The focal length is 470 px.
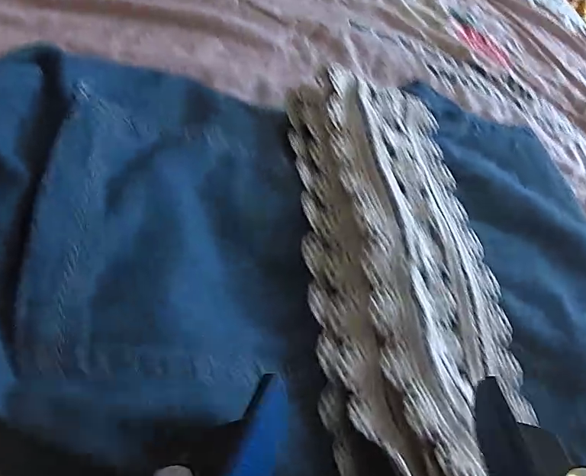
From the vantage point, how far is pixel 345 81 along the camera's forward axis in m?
0.22

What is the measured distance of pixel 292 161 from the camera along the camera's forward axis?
0.20 metres

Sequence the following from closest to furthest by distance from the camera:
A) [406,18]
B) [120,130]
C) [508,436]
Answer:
1. [508,436]
2. [120,130]
3. [406,18]

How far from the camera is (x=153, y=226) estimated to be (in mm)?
146

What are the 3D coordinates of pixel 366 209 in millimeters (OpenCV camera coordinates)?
(28, -11, 177)

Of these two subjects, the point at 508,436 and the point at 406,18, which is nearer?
the point at 508,436

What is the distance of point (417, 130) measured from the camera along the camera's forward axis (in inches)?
8.87

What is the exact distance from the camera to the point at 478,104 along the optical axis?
0.32 meters

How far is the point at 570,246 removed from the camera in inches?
8.50

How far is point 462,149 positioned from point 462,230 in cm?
6.5

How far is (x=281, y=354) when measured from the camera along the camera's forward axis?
14.8cm

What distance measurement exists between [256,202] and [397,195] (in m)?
0.06

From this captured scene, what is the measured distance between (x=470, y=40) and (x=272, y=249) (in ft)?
1.17

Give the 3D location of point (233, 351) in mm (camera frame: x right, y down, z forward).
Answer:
(-19, 34, 140)

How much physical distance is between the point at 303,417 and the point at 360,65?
23.3 cm

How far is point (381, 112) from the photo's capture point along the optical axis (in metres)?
0.21

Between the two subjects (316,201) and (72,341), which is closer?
(72,341)

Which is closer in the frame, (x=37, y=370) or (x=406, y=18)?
(x=37, y=370)

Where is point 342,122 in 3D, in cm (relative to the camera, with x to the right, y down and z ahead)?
(2.1, -5.1, 20.2)

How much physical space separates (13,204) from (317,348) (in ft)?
0.36

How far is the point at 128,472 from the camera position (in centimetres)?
10.6

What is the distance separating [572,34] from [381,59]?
0.53 meters

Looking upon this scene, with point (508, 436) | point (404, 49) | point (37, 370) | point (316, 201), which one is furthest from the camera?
point (404, 49)
